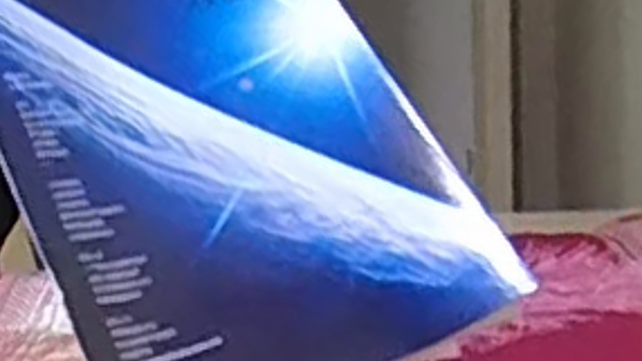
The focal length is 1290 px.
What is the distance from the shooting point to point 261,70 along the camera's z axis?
64.7 centimetres

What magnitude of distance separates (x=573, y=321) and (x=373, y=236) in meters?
0.785

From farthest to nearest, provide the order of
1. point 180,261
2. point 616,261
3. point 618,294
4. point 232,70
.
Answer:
point 616,261 → point 618,294 → point 232,70 → point 180,261

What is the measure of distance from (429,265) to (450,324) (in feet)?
0.096

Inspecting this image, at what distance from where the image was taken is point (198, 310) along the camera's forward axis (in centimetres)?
56.2

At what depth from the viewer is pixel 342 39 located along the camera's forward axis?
67.4 cm

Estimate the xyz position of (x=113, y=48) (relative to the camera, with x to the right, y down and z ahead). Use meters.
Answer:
(-0.105, -0.067, 0.648)

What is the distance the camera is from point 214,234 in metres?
0.590

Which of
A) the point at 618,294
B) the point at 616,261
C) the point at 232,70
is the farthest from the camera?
the point at 616,261

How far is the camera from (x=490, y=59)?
253.9 cm

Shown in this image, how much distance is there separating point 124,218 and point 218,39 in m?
0.130

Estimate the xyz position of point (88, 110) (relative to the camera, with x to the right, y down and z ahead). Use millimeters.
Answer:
(-109, -33, 597)

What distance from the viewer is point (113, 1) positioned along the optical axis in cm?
65.8

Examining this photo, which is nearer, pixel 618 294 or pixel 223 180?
pixel 223 180

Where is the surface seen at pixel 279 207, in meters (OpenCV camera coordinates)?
(-0.020, 0.013, 0.608)

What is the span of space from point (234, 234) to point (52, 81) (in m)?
0.111

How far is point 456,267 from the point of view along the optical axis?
1.976ft

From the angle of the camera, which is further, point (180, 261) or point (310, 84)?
point (310, 84)

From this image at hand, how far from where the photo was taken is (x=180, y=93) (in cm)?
64.6

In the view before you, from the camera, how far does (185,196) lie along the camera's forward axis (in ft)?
1.952

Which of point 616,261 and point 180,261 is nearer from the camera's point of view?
point 180,261

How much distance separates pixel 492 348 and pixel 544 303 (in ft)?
0.402

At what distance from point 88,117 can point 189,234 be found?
0.073m
